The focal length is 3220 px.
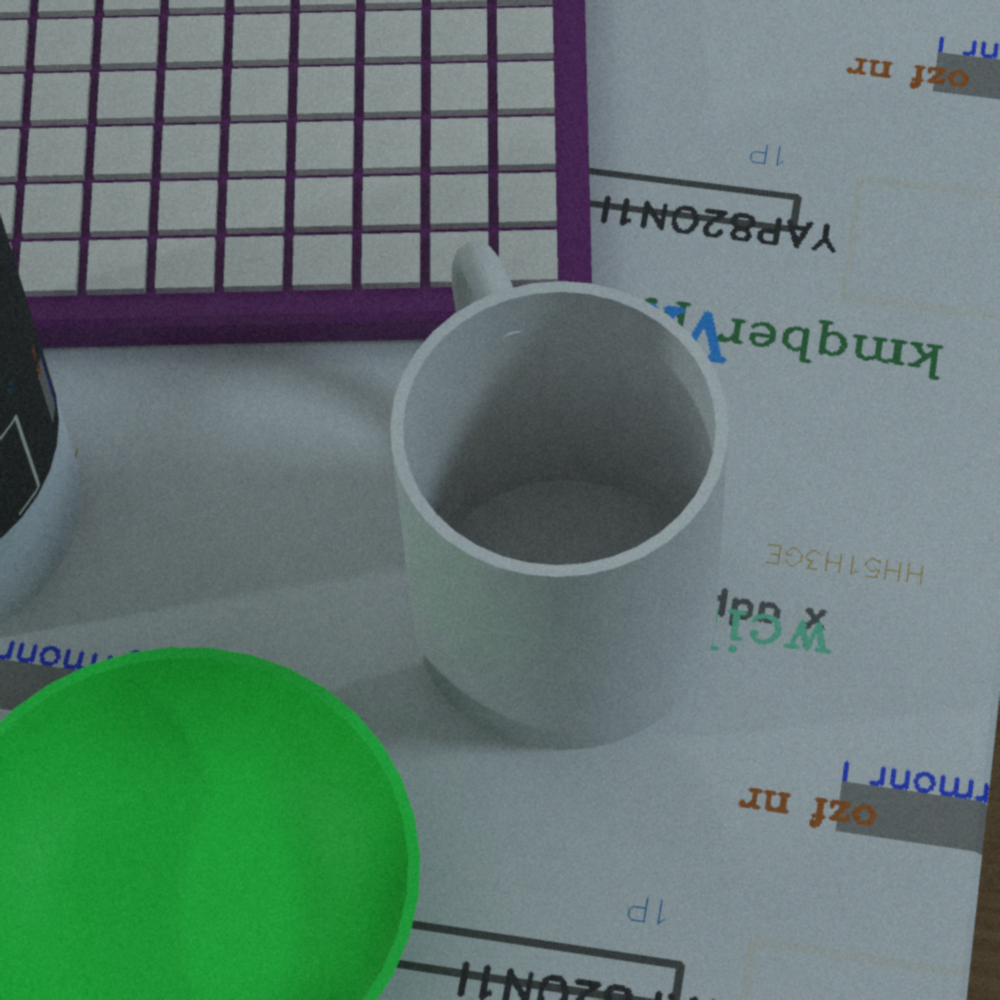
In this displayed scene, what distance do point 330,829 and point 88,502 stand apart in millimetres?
122

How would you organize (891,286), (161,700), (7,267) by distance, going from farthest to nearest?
(891,286) > (161,700) > (7,267)

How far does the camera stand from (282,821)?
2.707ft

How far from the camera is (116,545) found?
2.852ft

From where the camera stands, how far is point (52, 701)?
817mm

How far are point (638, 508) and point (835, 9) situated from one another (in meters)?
0.178

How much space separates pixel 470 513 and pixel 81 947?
0.513ft

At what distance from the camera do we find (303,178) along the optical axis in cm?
90.3

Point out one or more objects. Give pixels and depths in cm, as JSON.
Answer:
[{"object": "mug", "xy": [560, 479], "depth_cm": 86.9}]

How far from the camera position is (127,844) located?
32.45 inches

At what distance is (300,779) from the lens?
824 millimetres

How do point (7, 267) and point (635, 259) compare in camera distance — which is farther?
point (635, 259)

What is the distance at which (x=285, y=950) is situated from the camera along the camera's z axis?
810 mm

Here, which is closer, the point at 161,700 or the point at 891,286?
the point at 161,700

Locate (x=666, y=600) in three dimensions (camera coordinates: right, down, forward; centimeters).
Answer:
(4.0, 2.4, 77.9)

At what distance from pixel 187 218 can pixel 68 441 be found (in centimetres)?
7.7

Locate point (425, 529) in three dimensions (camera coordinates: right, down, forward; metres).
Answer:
(-0.018, 0.007, 0.761)

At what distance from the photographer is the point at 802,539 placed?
864 millimetres
